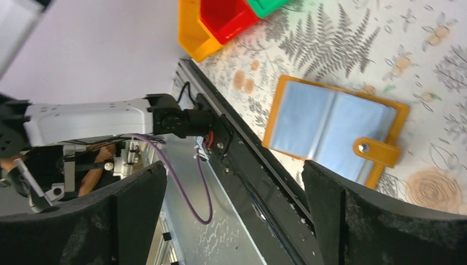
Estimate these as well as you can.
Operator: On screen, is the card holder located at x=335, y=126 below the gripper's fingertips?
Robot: No.
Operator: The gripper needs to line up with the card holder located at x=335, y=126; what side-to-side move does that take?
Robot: Right: 12.0 centimetres.
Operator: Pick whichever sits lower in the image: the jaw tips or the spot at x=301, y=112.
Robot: The jaw tips.
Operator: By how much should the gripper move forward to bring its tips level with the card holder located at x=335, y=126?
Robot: Around 10.9 centimetres.
